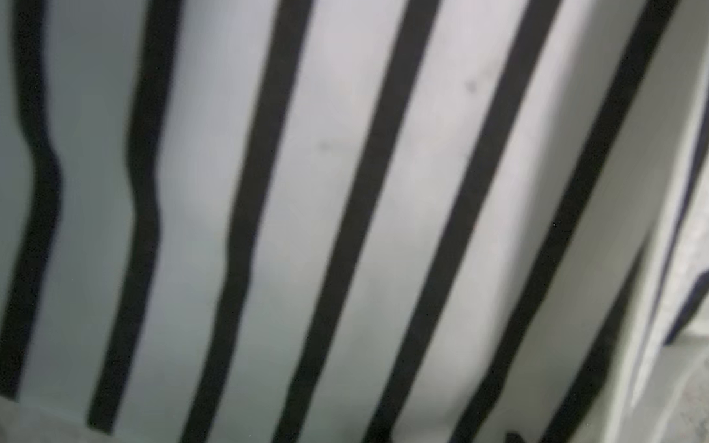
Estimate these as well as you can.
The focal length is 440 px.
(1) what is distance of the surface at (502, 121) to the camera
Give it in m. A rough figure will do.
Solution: It's roughly 0.07 meters from the lens.
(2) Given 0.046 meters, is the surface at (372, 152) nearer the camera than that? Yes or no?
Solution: no
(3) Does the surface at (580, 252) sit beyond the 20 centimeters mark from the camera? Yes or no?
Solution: no
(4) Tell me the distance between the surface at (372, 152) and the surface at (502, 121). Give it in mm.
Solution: About 24 millimeters, straight-line.
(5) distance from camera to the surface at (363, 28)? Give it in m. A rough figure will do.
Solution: Roughly 0.07 meters.
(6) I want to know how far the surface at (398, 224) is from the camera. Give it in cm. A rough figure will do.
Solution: Depth: 9 centimeters.
